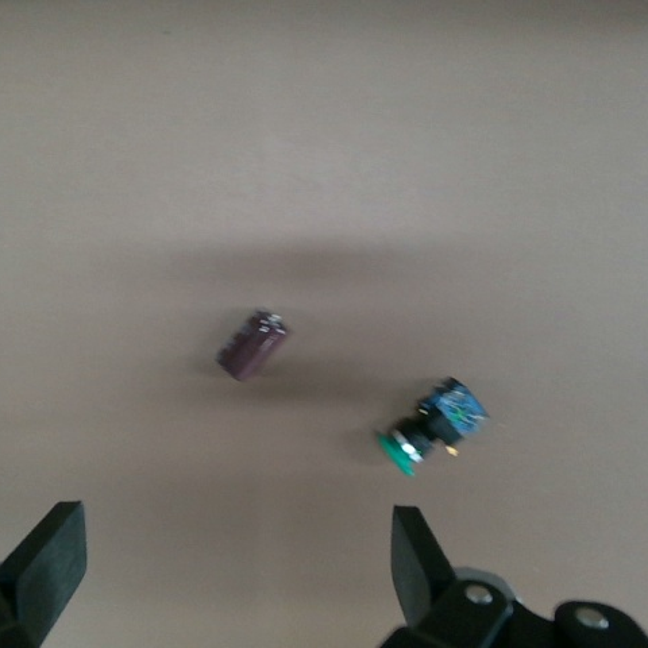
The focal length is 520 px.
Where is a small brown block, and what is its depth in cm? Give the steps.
Location: (251, 344)
Edges: (227, 373), (278, 315)
Span in the image = sqrt((278 - 227)**2 + (373 - 315)**2) = 77 px
True span ~ 5.7 cm
Depth = focal length * true span / span in the image = 520 * 5.7 / 77 = 38.5 cm
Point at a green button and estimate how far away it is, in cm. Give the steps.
Location: (434, 428)
Edges: (393, 462), (475, 395)
Span in the image = sqrt((475 - 393)**2 + (462 - 395)**2) = 106 px
True span ~ 7.9 cm
Depth = focal length * true span / span in the image = 520 * 7.9 / 106 = 38.8 cm
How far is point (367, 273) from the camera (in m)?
0.395
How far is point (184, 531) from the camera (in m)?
0.443
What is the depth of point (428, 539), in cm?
12.8
